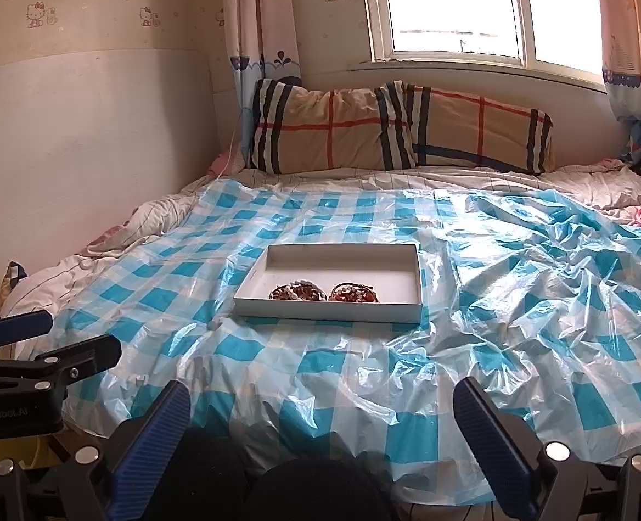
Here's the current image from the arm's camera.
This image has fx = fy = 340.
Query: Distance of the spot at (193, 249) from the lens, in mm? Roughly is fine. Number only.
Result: 765
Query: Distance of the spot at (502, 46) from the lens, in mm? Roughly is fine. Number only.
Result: 1176
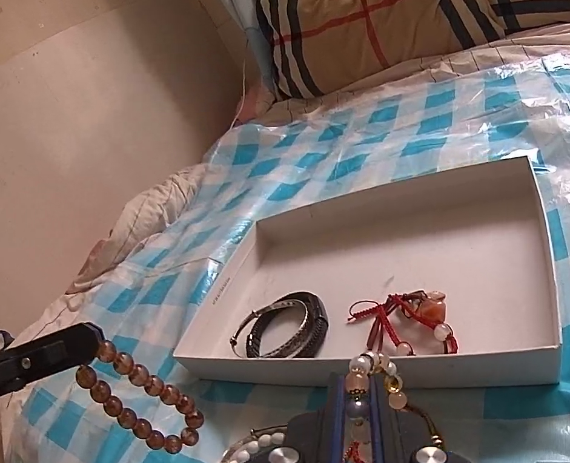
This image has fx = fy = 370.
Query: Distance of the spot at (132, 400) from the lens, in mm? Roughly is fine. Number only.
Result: 336
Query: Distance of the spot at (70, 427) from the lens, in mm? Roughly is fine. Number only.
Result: 321
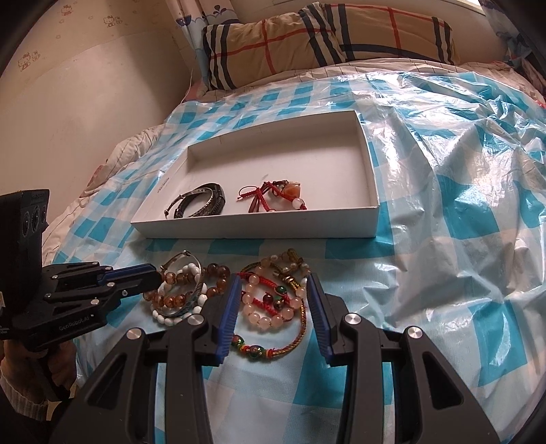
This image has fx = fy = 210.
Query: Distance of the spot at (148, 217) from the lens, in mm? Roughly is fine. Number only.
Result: 267
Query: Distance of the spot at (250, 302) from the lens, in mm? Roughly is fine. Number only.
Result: 145
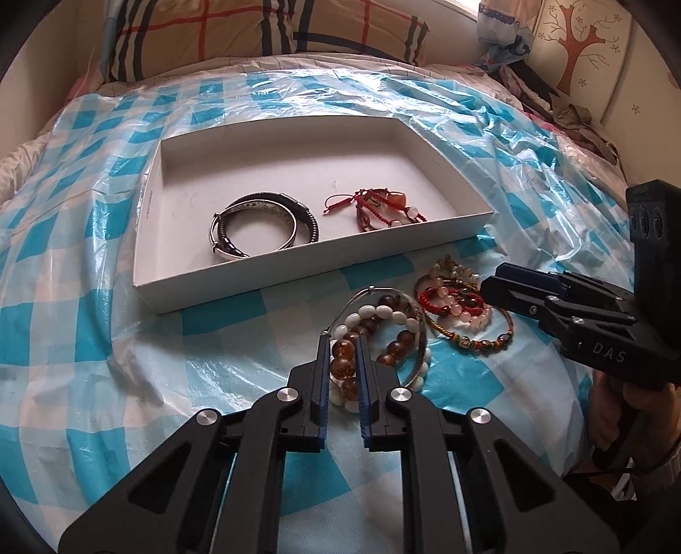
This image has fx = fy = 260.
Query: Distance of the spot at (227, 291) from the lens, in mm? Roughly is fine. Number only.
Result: 152
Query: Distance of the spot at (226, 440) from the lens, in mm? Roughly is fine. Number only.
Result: 63
